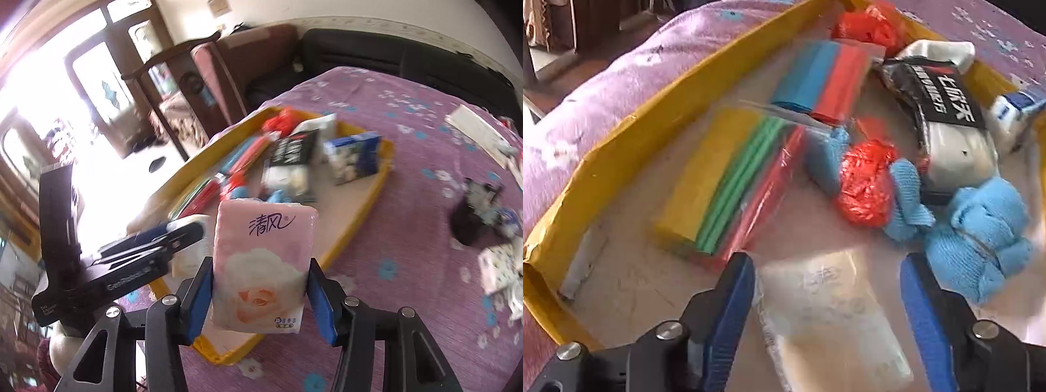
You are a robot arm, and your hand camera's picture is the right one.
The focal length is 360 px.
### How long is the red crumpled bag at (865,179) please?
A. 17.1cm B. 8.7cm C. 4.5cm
C.

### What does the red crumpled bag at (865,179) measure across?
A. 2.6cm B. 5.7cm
A.

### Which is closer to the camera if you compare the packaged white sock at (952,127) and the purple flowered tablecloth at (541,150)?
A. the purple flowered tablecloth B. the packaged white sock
A.

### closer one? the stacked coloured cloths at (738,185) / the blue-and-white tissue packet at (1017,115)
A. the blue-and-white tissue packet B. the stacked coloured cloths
B.

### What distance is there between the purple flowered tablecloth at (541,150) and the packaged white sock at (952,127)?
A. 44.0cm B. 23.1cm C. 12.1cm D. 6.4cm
B.

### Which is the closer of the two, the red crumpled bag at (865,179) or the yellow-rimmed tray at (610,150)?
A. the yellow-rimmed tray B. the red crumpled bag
A.

